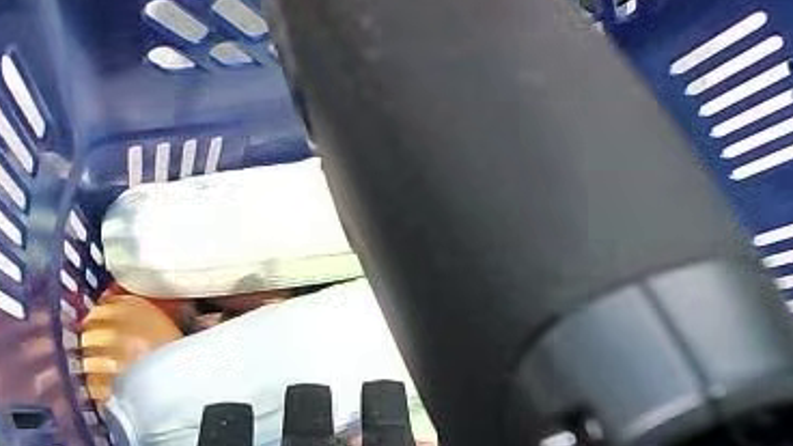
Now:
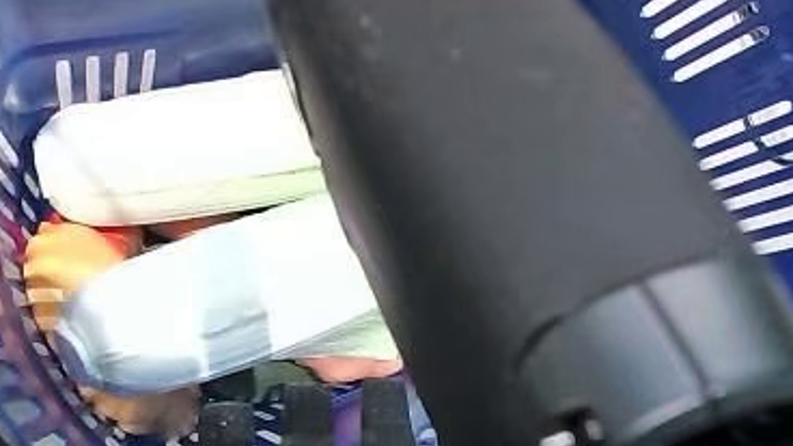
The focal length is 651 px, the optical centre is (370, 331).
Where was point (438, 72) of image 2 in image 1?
on the gripper
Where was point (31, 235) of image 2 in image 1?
[91, 304]
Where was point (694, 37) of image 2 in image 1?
[755, 138]
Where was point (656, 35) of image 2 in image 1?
[714, 134]
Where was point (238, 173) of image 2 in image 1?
[292, 254]
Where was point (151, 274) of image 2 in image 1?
[202, 354]
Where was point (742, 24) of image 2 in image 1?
out of view
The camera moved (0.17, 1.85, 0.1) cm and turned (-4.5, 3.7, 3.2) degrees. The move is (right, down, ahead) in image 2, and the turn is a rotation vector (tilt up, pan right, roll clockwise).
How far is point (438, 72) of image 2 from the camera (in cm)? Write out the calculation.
Same point in image 1: it moves with the camera, so can't triangulate
Depth ≈ 7.0 cm
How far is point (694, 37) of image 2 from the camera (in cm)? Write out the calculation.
Same point in image 1: (755, 138)
Lens distortion: small
Without the rotation = (755, 138) rotated by (4.5, -3.7, -3.2) degrees = (697, 69)
Disparity in y = 69 - 37 = 32 px
Pixels from centre = 69 - 331 = -262 px
Depth = (focal length · move down - pixels from centre · move ahead) / disparity = (651 · 1.85 - (-262) · 0.1) / 32 = (1204.35 - (-26.2)) / 32 = 1230.55 / 32 = 38.5 cm
